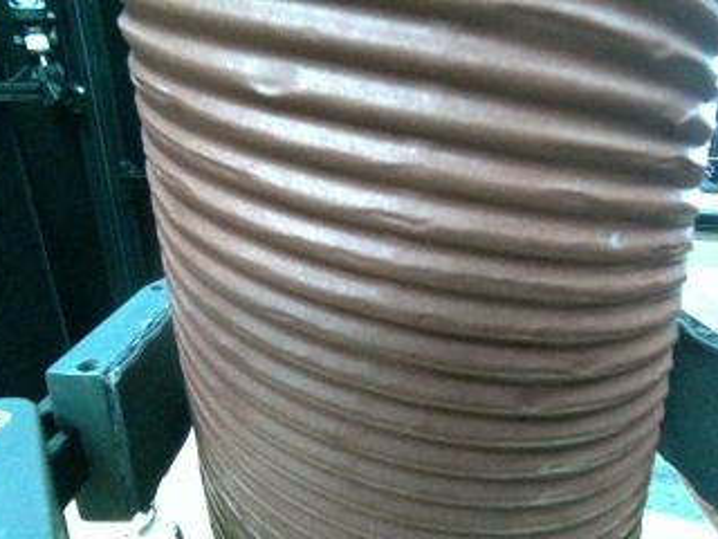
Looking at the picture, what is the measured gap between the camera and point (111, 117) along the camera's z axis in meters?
1.225

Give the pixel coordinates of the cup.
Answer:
(422, 270)

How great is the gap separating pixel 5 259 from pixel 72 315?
0.250m

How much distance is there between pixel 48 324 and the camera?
127.8cm

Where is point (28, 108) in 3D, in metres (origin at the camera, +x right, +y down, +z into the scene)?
(-0.759, -0.368, 1.126)

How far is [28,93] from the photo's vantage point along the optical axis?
111.1 centimetres

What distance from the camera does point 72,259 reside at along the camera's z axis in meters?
1.323

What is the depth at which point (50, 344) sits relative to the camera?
4.235 ft

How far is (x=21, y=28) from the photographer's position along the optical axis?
1.080 metres

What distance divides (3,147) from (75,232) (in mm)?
275

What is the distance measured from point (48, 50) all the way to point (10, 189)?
33.1 cm

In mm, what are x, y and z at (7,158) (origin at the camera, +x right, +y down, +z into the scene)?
(-799, -253, 1118)

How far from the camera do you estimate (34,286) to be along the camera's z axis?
1232 millimetres

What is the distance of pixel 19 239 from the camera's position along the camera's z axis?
1.179 meters
